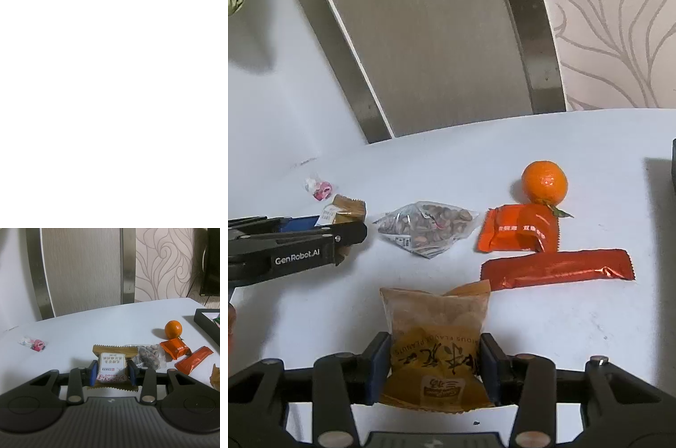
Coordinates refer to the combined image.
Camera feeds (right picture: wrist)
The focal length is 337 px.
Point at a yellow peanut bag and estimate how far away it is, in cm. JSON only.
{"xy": [435, 335], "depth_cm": 13.3}
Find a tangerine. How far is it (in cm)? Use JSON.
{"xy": [544, 183], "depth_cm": 27.4}
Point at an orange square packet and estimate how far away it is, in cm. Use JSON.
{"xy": [518, 234], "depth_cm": 26.5}
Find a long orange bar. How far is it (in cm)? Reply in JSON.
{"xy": [559, 268], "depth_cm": 23.7}
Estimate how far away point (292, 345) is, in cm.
28.5
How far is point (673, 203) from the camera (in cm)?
25.1
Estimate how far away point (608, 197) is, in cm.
28.4
